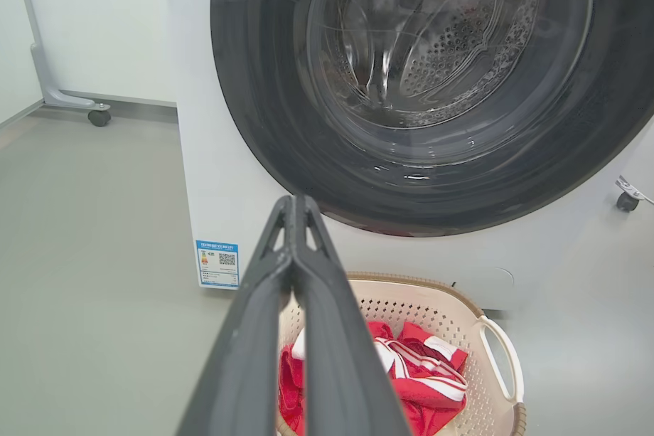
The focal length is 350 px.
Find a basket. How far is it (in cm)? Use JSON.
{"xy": [398, 298], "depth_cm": 53.7}
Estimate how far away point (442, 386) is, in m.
0.447
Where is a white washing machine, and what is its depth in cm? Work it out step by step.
Location: (426, 74)
Edges: (179, 116), (651, 116)
Span in pixels = 651 - 179 = 472 px
Actual span: about 55.5 cm
Distance = focal length * actual span / span in pixels = 350 * 55.5 / 472 = 41.2 cm
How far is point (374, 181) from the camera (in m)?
0.457
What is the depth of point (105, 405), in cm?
48.6
